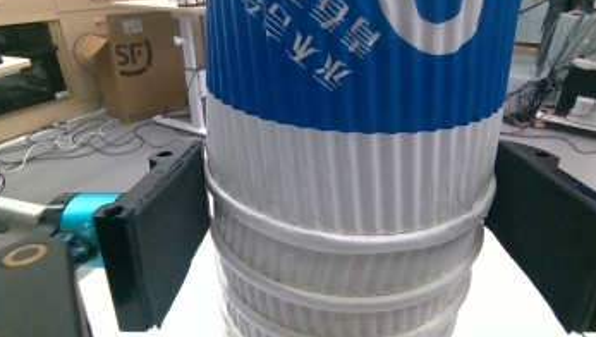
Prompt: Is the spot at x=493, y=277 less than 0.2 metres out from the lens? Yes or no?
Response: no

Prompt: Is the spot at x=306, y=245 less than 0.03 metres out from the lens? Yes or no?
Response: no

Prompt: Is the spot at x=559, y=121 less than 1 metre out from the lens? Yes or no?
Response: no

Prompt: Is the spot at x=529, y=95 less than 2 metres out from the lens? Yes or no?
Response: no

